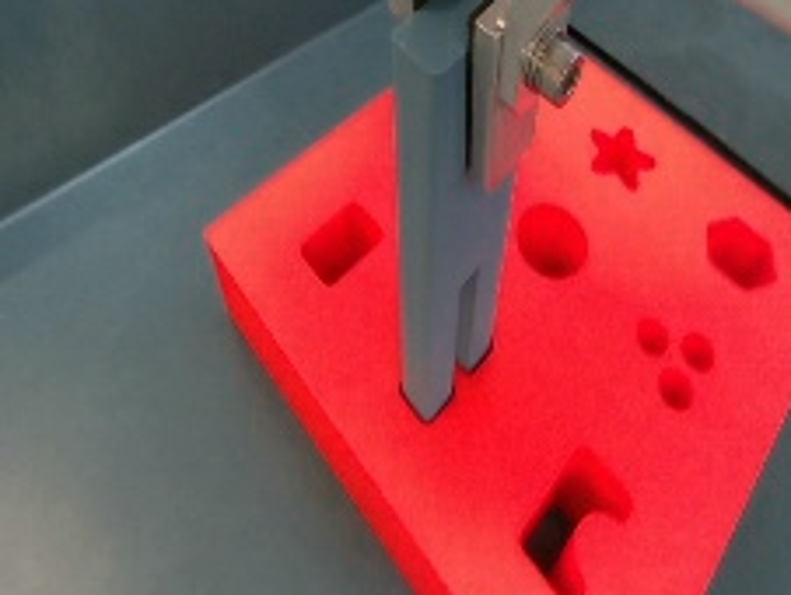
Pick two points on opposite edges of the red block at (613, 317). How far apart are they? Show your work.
Physical size ≈ 23.8 cm
Edge pixels: (361, 507), (770, 201)
Size in pixels = √((770 - 361)² + (507 - 201)²) = 511 px
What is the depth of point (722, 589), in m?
0.238
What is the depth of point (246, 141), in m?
0.358
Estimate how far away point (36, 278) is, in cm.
29.6
